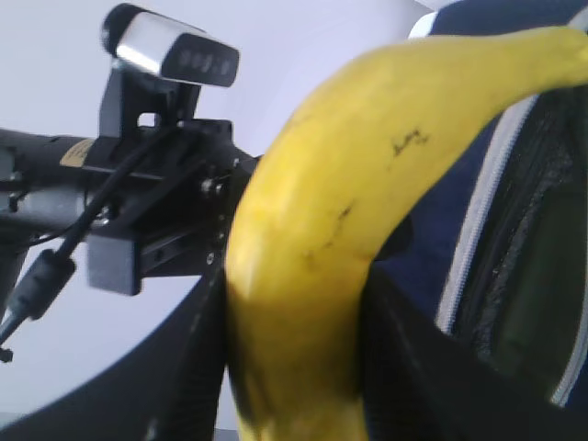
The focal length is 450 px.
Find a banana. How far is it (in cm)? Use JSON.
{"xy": [380, 130], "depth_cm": 9.5}
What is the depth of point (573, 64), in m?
0.11
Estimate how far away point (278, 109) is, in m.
0.70
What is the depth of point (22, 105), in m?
0.61
